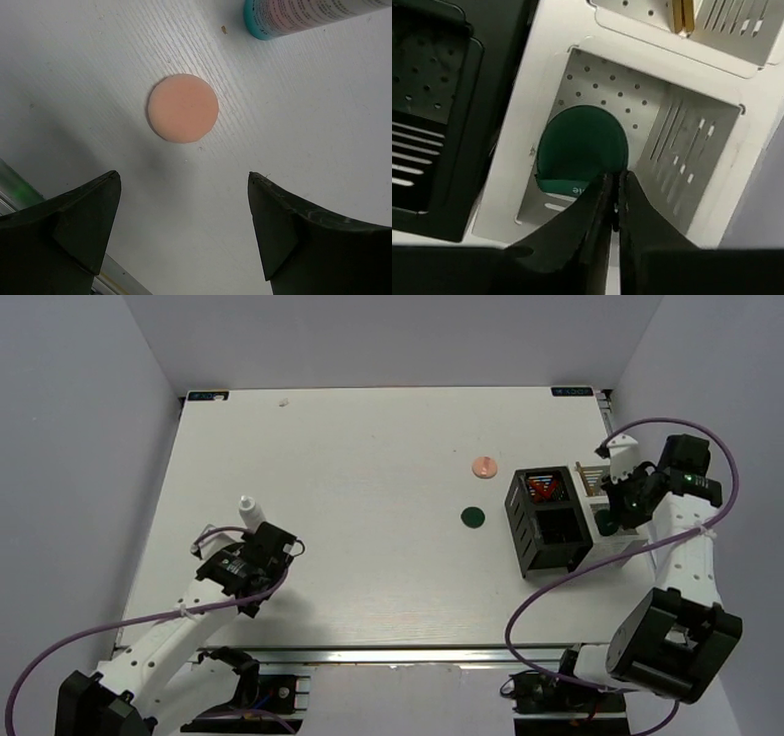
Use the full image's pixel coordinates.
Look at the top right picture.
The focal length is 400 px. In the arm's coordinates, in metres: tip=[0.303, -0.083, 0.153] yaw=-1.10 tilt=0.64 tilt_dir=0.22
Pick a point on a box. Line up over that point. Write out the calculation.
Box: at (557, 7)
Spot straight below the gripper: (591, 110)
Offset right in the image ≈ -0.019 m
Offset up in the image ≈ 0.061 m
Image right, in the arm's axes = (cos(yaw), sin(yaw)) = (cos(-1.10), sin(-1.10)) = (0.454, -0.891)
Image up, in the arm's axes = (-sin(yaw), cos(yaw)) = (0.891, 0.454)
Move = offset right * image right + offset up * image up = -0.019 * (0.454, -0.891) + 0.061 * (0.891, 0.454) = (0.046, 0.045) m
New position = tip + move = (0.303, -0.083) + (0.046, 0.045) = (0.349, -0.038) m
Length of the move = sqrt(0.046^2 + 0.045^2) = 0.064 m
Lined up before the move (within 0.02 m)? 0.064 >= 0.02, so no
